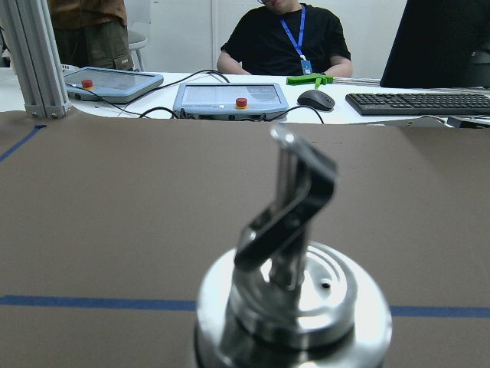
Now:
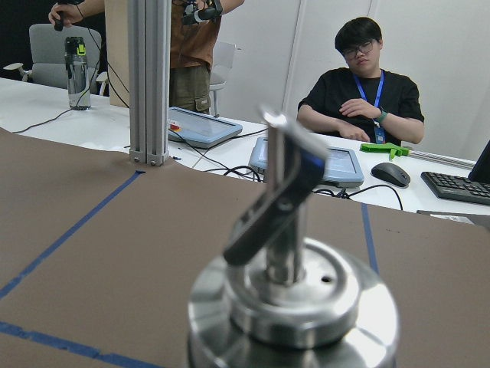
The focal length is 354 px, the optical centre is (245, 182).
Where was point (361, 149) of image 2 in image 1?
[287, 82]
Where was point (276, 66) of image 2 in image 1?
[198, 16]
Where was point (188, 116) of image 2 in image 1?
[102, 74]
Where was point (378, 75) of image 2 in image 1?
[298, 9]
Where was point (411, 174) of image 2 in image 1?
[335, 98]
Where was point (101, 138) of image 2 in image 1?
[6, 109]
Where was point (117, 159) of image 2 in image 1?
[14, 118]
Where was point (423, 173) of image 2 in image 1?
[346, 96]
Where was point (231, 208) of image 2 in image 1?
[143, 146]
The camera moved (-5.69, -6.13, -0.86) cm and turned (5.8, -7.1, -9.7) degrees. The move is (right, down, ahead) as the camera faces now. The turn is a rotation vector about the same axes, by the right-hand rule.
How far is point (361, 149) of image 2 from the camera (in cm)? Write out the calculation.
Same point in image 1: (287, 82)
Lens distortion: small
Corrected for the turn = (287, 82) rotated by (-5.8, 7.1, 9.7) degrees = (344, 130)
Disparity in y = 130 − 149 = -19 px
Pixels from centre = 130 − 182 = -52 px
Depth = (focal length × move down − pixels from centre × move ahead) / disparity = (354 × (-6.13) − (-52) × (-0.86)) / (-19) = (-2170.02 − 44.72) / (-19) = -2214.74 / (-19) = 116.6 cm
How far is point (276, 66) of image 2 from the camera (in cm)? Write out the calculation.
Same point in image 1: (198, 16)
Lens distortion: small
Corrected for the turn = (198, 16) rotated by (-5.8, 7.1, 9.7) degrees = (267, 57)
Disparity in x = 267 − 276 = -9 px, too small to triangulate
Depth ≈ 240.0 cm
